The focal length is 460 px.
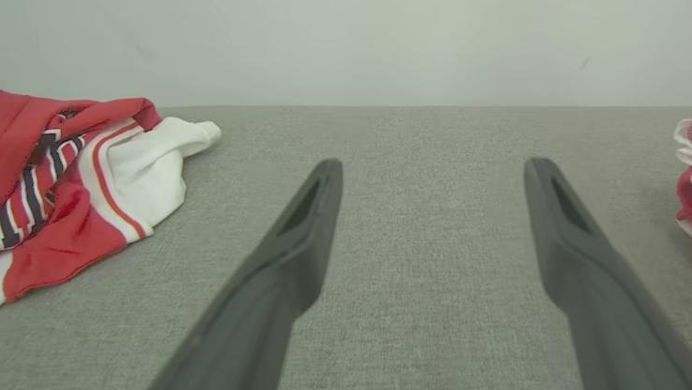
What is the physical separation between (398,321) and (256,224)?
11.8 centimetres

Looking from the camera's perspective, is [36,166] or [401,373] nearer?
[401,373]

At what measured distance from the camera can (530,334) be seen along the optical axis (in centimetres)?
21.4

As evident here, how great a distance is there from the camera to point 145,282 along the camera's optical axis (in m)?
0.274

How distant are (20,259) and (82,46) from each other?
43.2cm

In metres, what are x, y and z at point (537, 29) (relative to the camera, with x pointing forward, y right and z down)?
(0.538, 0.245, -0.213)

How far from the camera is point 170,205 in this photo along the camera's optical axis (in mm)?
324

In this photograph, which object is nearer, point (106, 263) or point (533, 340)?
point (533, 340)

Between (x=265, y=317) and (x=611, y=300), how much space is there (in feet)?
0.184

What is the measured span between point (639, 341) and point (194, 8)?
0.618 meters

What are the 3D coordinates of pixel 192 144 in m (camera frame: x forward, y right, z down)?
(0.373, -0.117, -0.040)

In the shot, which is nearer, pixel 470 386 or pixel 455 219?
pixel 470 386

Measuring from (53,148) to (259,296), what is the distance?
31.1 cm

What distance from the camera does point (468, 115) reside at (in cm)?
41.9

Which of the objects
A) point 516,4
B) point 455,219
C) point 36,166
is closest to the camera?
point 455,219

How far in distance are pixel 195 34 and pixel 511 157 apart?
44.3 centimetres

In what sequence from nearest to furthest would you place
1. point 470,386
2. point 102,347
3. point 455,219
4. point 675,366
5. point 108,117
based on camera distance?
point 675,366 → point 470,386 → point 102,347 → point 455,219 → point 108,117

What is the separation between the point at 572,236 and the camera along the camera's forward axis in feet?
0.271

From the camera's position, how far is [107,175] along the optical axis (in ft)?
1.108

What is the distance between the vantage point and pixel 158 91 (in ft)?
2.116

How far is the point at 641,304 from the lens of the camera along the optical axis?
0.066 m

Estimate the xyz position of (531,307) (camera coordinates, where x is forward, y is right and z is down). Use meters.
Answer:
(0.224, 0.095, 0.059)

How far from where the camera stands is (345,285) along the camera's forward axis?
252 millimetres
